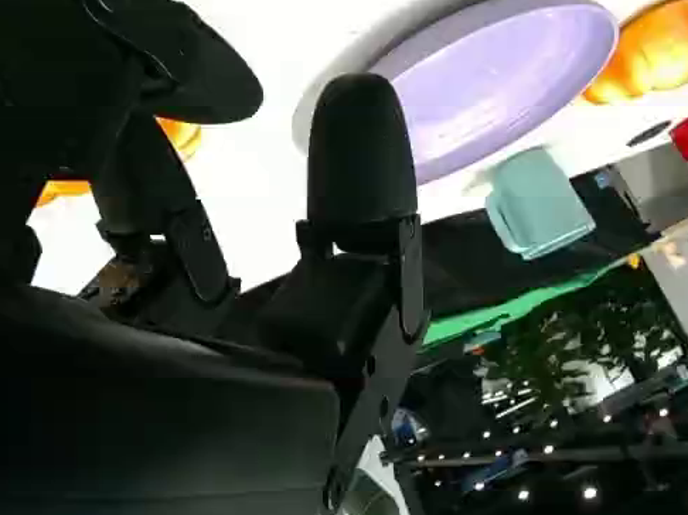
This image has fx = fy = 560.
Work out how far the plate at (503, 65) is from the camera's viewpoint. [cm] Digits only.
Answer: 34.8
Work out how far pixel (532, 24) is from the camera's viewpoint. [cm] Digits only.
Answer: 30.6
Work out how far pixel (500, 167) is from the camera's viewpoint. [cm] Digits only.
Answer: 54.2
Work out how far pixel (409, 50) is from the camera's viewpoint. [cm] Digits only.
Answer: 25.5
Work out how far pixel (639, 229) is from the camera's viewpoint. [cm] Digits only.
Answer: 114.0
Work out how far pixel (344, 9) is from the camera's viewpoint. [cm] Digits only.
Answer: 23.3
